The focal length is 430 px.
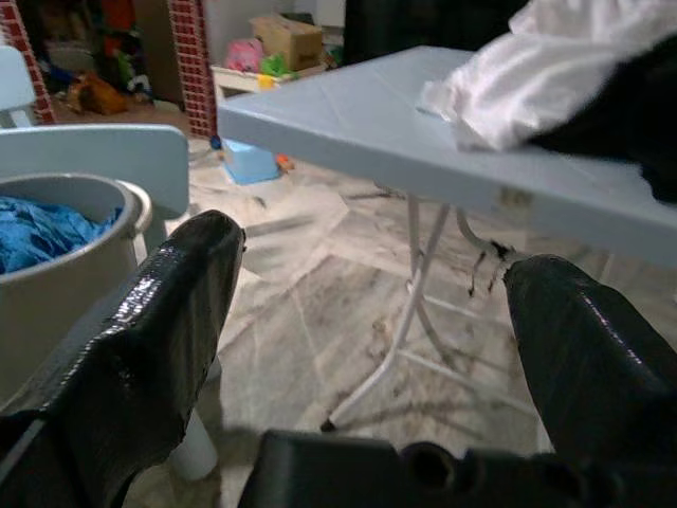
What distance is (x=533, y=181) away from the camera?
0.392 meters

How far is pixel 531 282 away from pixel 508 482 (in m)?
0.054

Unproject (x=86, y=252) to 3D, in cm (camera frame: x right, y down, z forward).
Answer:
(-30.1, 0.1, 51.5)

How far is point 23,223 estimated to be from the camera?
0.601 metres

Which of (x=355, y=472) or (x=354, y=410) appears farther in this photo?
(x=354, y=410)

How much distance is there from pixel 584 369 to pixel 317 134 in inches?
17.09

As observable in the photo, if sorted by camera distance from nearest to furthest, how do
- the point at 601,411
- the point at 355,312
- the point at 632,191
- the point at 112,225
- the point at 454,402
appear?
the point at 601,411
the point at 632,191
the point at 112,225
the point at 454,402
the point at 355,312

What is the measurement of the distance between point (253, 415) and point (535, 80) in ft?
2.814

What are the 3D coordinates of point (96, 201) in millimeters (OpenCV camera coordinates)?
(-401, -83, 715)

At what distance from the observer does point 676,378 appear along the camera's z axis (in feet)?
0.197

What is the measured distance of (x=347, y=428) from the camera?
3.089ft

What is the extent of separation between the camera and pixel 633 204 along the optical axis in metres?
0.365

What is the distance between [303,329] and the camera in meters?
1.195

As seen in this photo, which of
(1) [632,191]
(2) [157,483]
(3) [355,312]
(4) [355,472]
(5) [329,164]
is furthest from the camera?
(3) [355,312]

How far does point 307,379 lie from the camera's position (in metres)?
1.055

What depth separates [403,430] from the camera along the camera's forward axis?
94.2 cm

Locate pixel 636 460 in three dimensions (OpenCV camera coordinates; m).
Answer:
(0.042, 0.030, 0.061)

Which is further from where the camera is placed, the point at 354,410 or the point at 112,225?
the point at 354,410

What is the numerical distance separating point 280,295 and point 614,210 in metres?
1.051

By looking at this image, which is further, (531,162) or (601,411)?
(531,162)

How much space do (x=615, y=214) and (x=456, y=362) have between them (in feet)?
2.670

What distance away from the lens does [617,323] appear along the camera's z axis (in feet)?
0.228

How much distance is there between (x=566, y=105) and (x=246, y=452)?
33.56 inches
